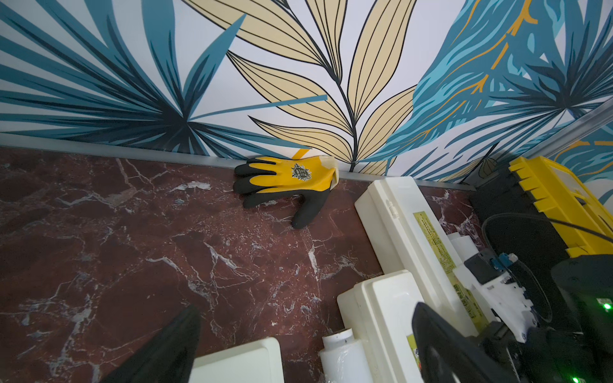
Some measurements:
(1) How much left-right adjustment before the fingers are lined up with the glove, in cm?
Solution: 5.2 cm left
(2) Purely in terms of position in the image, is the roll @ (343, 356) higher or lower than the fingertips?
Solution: lower
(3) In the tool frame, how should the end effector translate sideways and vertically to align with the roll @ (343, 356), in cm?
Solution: 4.3 cm right, then 17.9 cm down
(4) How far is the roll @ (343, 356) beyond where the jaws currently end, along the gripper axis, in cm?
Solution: 7.5 cm
